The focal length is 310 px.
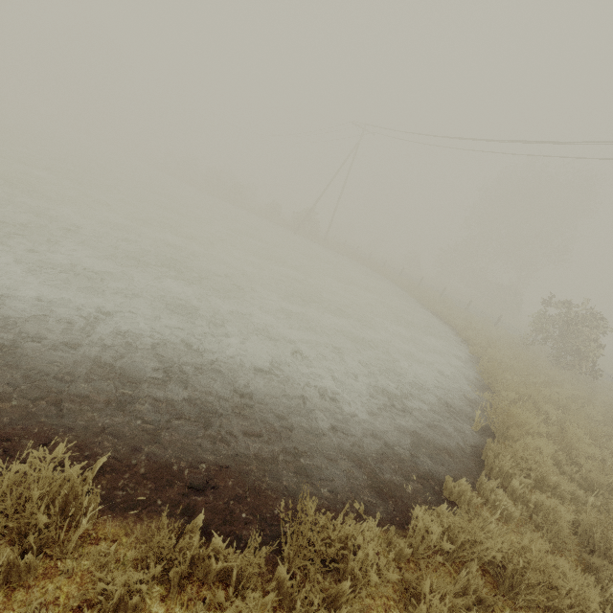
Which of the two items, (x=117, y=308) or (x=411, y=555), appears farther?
(x=117, y=308)

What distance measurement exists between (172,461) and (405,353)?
8.16 metres

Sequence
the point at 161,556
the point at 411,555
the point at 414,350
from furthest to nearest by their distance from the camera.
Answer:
1. the point at 414,350
2. the point at 411,555
3. the point at 161,556

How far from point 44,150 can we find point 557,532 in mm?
31978

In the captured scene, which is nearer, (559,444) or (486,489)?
(486,489)

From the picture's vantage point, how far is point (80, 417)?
3279mm

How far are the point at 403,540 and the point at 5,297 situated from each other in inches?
252

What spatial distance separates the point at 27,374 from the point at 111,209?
11.9 metres

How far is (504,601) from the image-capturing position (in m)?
3.16

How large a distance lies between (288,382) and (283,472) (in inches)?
80.3

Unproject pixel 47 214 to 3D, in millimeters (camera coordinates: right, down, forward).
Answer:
(-7839, -2797, 9273)

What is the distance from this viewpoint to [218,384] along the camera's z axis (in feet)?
15.5

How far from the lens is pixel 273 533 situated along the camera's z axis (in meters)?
2.92

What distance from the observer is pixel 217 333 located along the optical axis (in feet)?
20.8

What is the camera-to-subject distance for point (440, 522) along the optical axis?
3.39m

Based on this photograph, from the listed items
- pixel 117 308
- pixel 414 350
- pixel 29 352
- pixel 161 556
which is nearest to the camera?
pixel 161 556

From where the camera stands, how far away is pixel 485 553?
3.13 meters

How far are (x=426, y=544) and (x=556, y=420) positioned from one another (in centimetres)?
740

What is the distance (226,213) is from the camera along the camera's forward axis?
2825cm

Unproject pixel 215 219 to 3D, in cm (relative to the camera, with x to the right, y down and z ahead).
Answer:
(-653, -619, 2188)
